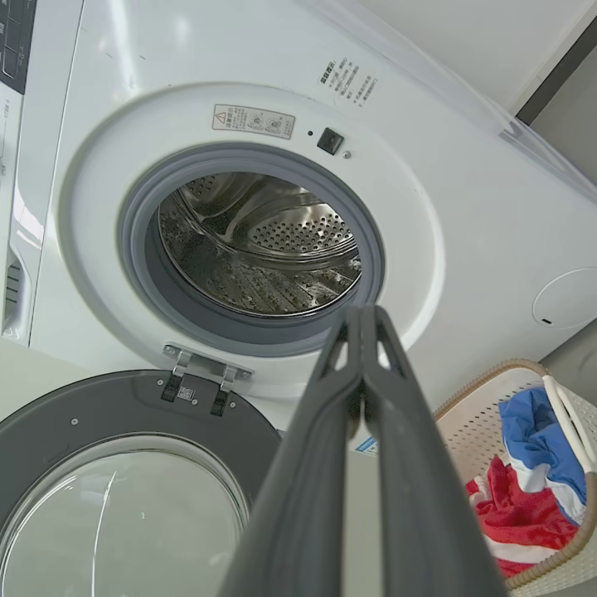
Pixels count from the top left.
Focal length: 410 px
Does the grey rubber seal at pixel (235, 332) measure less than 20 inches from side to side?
Yes.

